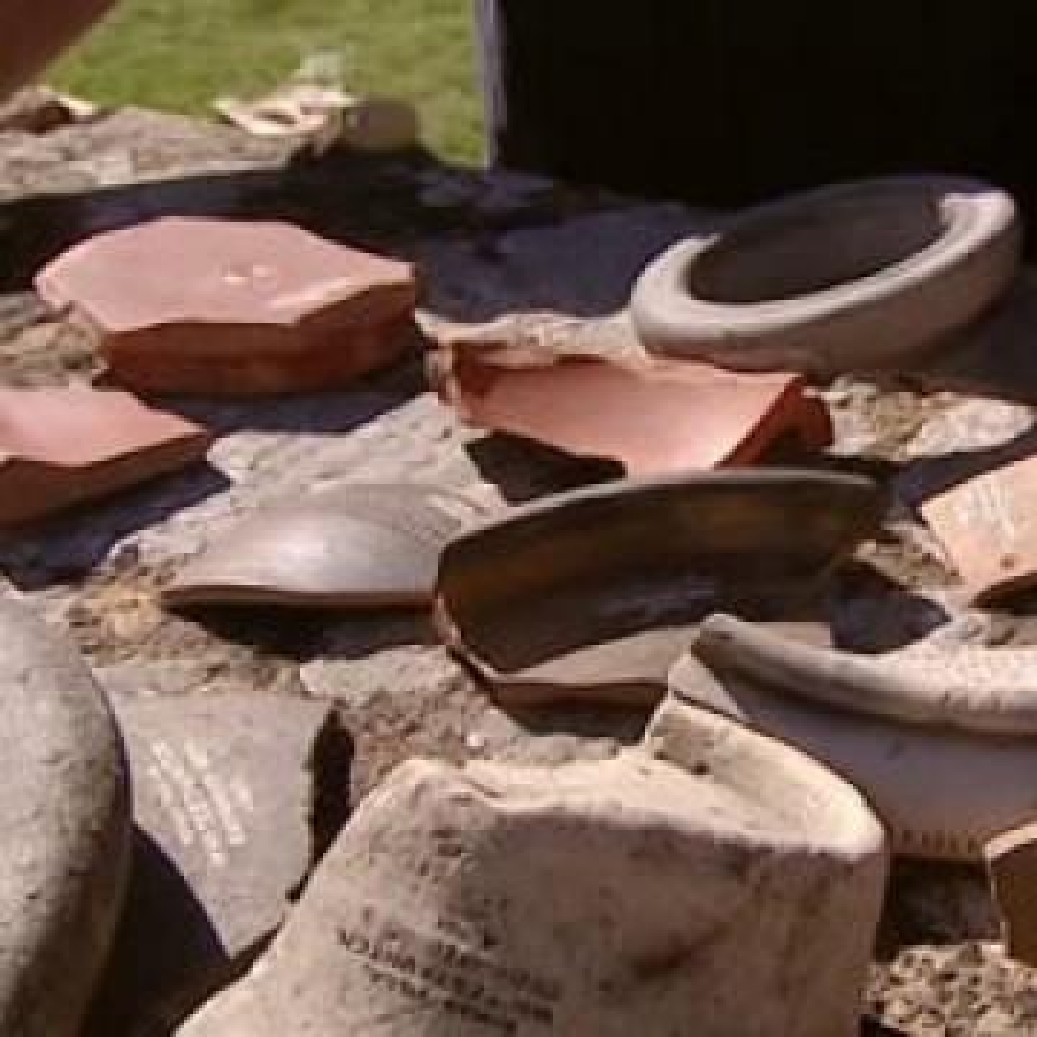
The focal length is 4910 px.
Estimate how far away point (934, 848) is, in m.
1.098
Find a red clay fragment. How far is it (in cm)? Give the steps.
Pixel: (632, 407)
Edges: (436, 384), (831, 430)
Apparent size = √((831 − 436)² + (430 − 384)²) = 398 px
Actual size ≈ 10.3 cm
Distance = focal length × actual size ÷ apparent size = 4910 × 10.3 ÷ 398 = 127.1 cm
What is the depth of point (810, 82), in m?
1.565
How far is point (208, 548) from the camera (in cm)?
124.0
